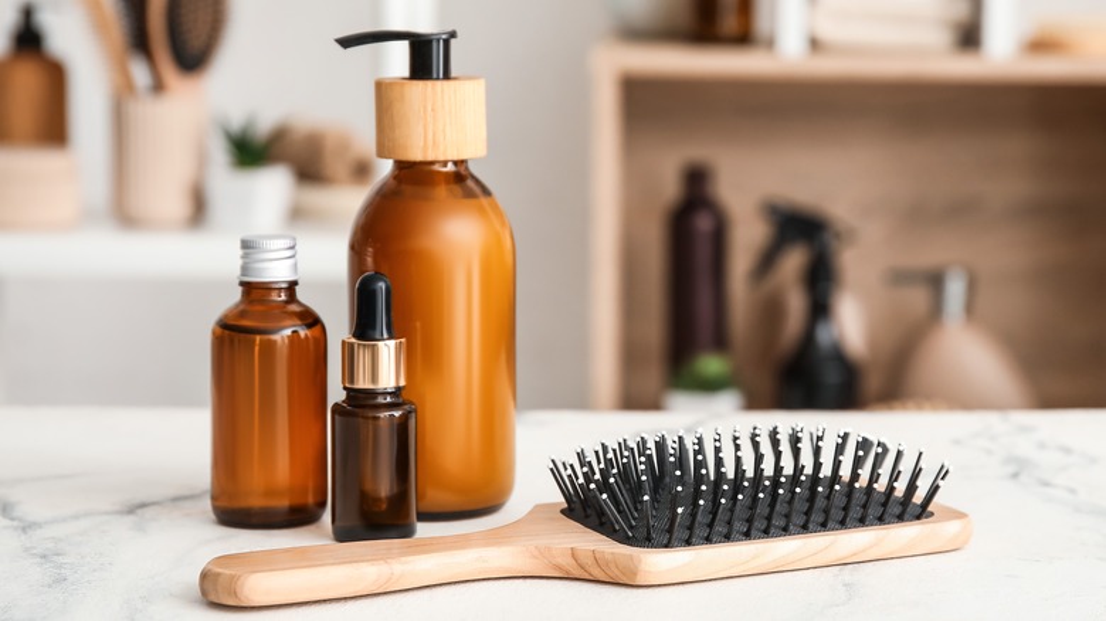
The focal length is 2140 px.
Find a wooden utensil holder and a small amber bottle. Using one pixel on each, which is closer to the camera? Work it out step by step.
Wooden utensil holder: pixel (159, 159), depth ≈ 144.1 cm
Small amber bottle: pixel (268, 397), depth ≈ 73.7 cm
Compare the depths: 73.7 < 144.1
Answer: small amber bottle
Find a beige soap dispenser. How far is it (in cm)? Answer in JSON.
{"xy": [959, 352], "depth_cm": 161.6}
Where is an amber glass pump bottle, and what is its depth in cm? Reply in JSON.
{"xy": [444, 278], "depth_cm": 74.0}
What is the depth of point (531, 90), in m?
1.724
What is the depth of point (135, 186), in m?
1.447
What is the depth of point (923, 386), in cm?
161.8
